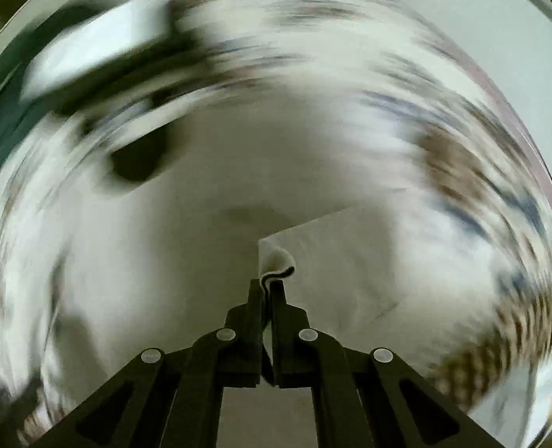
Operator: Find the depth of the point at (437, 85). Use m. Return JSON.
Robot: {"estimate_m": 0.269}
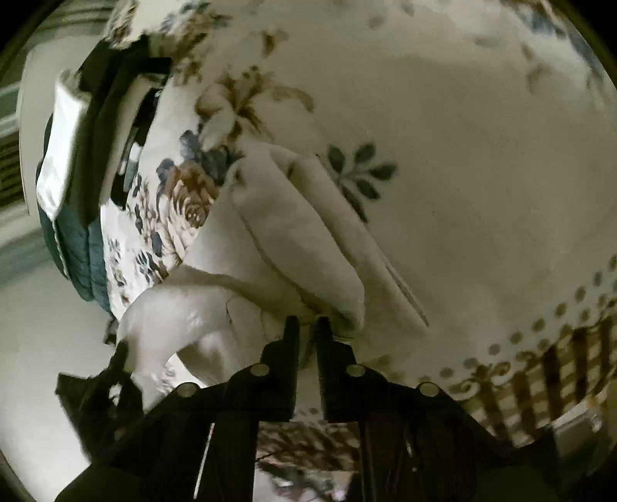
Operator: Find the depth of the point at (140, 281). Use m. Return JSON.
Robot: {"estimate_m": 0.441}
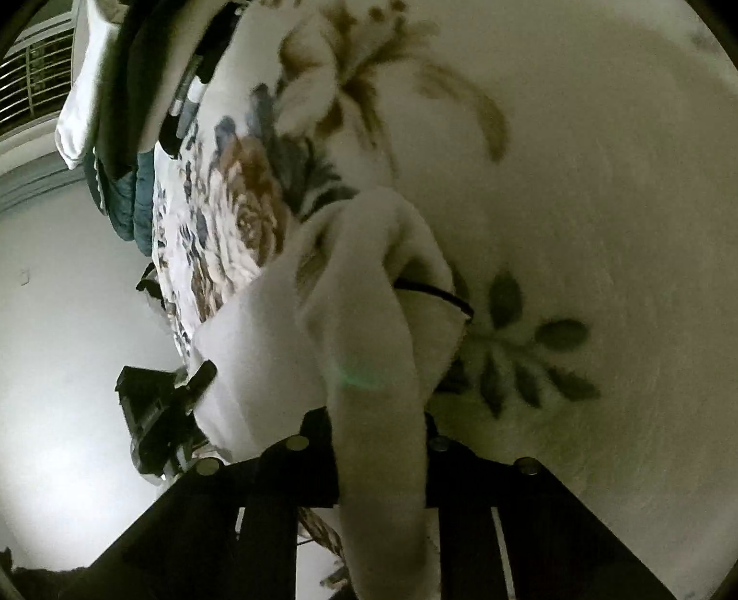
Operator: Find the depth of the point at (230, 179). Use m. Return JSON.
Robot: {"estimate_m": 0.219}
